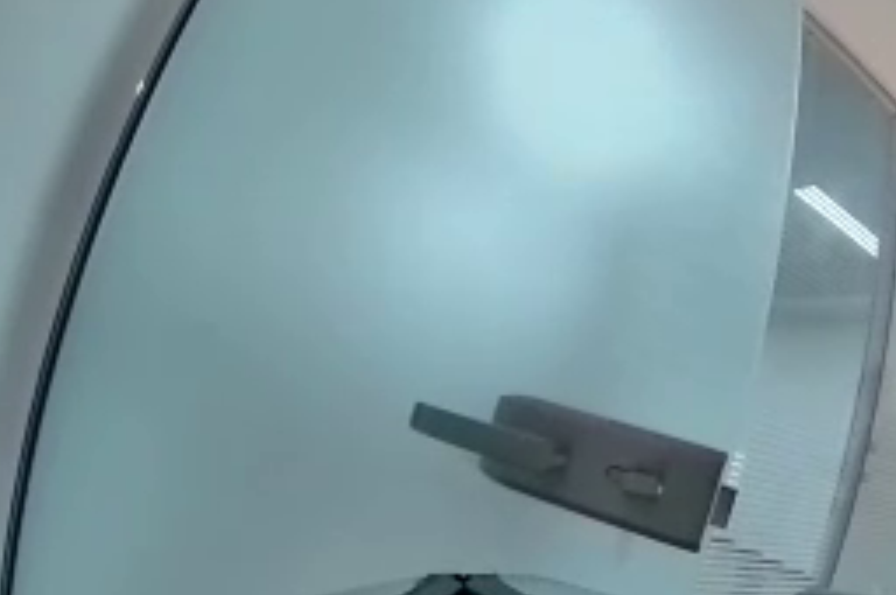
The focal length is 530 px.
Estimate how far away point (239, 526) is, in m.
0.505
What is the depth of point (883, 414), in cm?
133.1
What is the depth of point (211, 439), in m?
0.541
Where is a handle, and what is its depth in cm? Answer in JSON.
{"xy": [575, 456], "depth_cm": 37.7}
